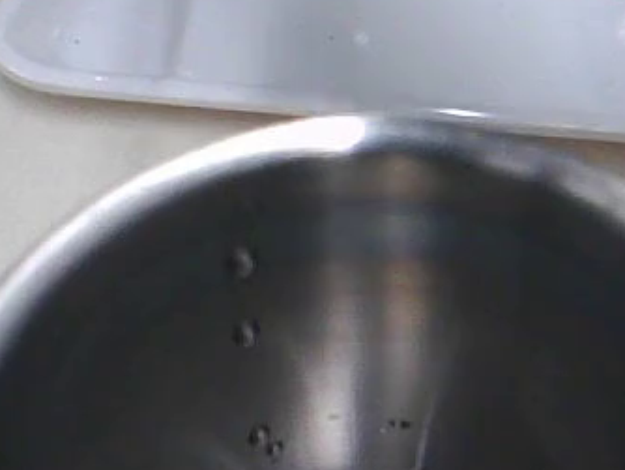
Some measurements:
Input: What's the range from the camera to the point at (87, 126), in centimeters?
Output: 24.5 cm
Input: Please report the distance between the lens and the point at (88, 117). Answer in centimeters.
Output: 24.8 cm
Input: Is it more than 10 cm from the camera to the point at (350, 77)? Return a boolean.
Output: True
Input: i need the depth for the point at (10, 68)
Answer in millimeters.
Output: 248 mm
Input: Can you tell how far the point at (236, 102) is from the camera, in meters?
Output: 0.238 m
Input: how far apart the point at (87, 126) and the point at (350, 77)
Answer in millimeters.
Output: 74 mm
